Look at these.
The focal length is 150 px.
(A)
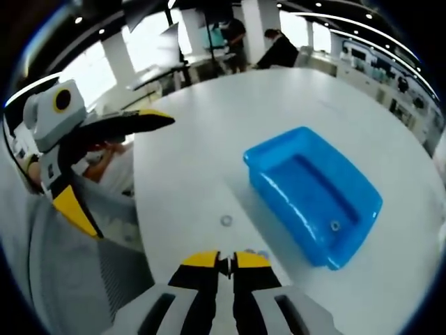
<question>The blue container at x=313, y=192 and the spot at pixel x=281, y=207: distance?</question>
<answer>7.5 cm.</answer>
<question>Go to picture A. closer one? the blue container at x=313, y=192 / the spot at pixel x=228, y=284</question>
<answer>The spot at pixel x=228, y=284.</answer>
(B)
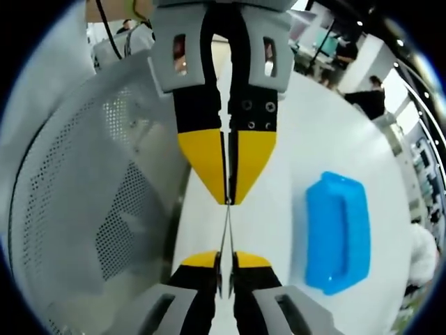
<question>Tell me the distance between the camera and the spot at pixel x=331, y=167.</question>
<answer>25.4 cm.</answer>
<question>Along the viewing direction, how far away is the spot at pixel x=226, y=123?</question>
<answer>25.2 cm.</answer>
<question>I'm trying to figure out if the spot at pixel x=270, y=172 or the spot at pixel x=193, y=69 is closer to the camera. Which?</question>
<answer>The spot at pixel x=193, y=69.</answer>
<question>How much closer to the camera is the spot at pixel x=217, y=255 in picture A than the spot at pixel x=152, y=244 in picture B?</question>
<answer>7.4 cm.</answer>
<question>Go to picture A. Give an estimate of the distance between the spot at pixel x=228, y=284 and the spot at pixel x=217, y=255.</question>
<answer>7.8 cm.</answer>
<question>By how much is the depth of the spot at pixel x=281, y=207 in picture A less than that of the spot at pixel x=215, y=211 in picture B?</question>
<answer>3.1 cm.</answer>
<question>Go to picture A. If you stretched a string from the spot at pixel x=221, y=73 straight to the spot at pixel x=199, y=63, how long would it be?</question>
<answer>49.2 cm.</answer>
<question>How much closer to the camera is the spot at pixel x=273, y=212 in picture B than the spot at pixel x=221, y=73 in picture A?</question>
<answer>163.2 cm.</answer>
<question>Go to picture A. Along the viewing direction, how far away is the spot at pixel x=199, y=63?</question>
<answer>144.3 cm.</answer>
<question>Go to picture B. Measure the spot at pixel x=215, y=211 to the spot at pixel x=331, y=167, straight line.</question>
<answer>25.8 cm.</answer>
